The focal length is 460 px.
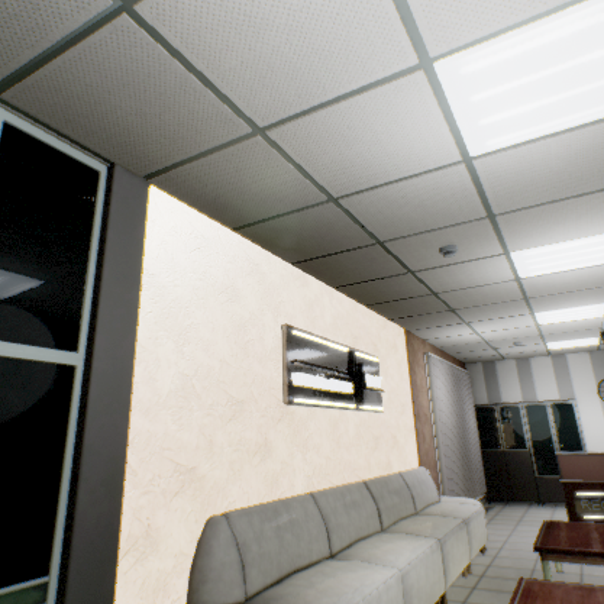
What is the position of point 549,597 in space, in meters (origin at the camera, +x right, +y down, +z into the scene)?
(1.62, 1.92, 3.18)

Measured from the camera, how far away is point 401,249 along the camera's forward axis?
4562mm

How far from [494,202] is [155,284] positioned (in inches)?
105

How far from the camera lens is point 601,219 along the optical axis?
404 cm

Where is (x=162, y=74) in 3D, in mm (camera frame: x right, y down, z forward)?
(-691, -1137, 2235)

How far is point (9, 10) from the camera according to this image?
1.86 metres

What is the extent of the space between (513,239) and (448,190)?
1.34m

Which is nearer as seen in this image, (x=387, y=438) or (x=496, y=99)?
(x=496, y=99)

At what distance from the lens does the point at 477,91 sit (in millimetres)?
2439

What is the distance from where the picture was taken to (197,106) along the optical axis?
2.47m

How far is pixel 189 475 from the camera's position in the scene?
10.4ft

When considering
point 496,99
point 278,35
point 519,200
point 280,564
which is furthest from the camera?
point 519,200

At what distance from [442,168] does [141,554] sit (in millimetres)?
3071

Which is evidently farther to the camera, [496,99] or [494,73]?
[496,99]

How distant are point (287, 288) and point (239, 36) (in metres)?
2.91

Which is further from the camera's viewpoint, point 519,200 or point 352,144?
point 519,200

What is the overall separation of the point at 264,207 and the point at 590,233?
309cm

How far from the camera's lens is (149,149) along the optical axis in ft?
9.29

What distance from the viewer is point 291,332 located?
4.56 meters

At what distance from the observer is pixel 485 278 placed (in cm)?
553

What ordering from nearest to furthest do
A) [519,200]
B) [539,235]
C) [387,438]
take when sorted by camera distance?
1. [519,200]
2. [539,235]
3. [387,438]

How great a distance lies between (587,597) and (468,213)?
2.79 m

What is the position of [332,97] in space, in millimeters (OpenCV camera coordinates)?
(164, -1108, 2440)
